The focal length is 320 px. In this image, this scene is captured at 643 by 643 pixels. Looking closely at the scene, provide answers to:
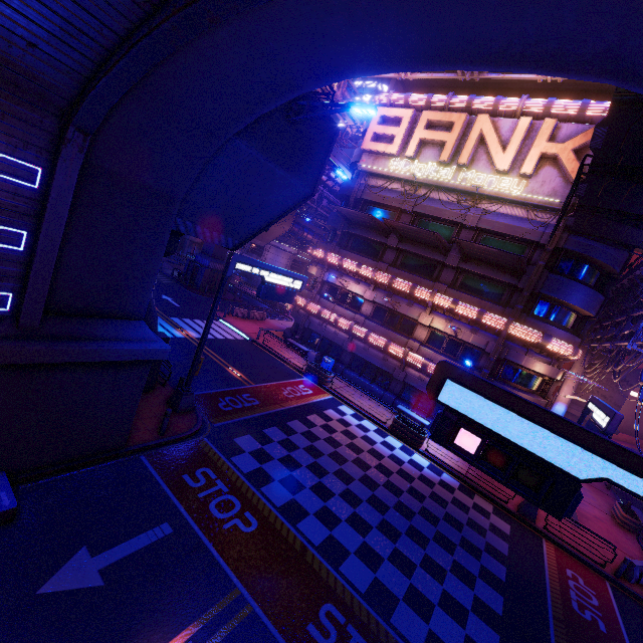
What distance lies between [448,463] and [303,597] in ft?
44.9

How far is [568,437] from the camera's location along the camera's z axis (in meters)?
5.72

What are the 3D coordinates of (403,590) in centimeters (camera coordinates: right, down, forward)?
(256, 842, 1007)

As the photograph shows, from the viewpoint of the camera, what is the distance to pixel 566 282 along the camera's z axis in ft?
65.7

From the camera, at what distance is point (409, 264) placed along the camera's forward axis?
25953 millimetres

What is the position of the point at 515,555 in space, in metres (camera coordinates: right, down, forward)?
(8.44, 10.14, 13.95)

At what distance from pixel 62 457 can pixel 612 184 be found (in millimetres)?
22128

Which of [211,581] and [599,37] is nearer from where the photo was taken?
[599,37]

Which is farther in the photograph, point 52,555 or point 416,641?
point 416,641

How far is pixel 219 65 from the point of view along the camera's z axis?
644cm

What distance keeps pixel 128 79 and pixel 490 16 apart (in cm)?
607

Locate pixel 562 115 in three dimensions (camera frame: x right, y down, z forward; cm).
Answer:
(1510, -1295, 2017)

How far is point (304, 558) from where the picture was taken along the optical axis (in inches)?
386

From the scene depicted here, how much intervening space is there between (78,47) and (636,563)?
87.5 ft

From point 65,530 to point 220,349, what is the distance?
15.8 metres

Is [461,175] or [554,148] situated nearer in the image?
[554,148]

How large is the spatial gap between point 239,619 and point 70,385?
7266 mm

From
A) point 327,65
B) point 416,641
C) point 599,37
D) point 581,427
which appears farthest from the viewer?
point 416,641

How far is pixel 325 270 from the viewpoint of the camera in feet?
95.6

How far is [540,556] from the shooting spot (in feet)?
47.8

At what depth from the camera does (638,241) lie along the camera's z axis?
17.2 m

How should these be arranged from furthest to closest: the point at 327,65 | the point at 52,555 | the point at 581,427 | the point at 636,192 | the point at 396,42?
1. the point at 636,192
2. the point at 52,555
3. the point at 327,65
4. the point at 581,427
5. the point at 396,42

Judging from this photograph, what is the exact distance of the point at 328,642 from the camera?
784 centimetres
